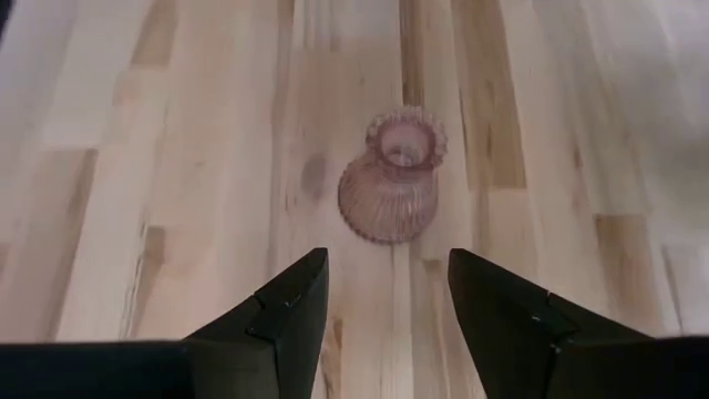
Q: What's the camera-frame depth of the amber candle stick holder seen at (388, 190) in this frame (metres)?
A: 0.214 m
